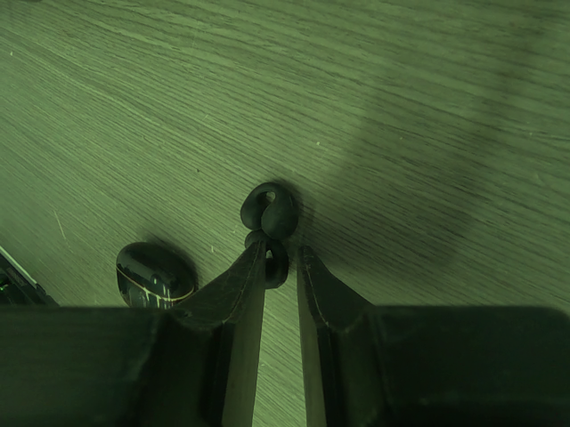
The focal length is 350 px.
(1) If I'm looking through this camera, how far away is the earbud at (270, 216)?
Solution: 13.7 centimetres.
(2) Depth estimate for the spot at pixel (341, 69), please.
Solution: 11.9 centimetres.
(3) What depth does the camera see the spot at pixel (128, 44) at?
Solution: 17.1 centimetres.
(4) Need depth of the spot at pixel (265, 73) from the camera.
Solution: 13.5 centimetres.
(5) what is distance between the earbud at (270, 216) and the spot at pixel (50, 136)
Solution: 19.7 centimetres.
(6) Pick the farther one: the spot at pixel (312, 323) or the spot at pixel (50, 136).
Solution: The spot at pixel (50, 136).
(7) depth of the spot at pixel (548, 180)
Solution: 9.7 centimetres.
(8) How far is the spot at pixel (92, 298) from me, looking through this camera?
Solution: 28.1 centimetres.
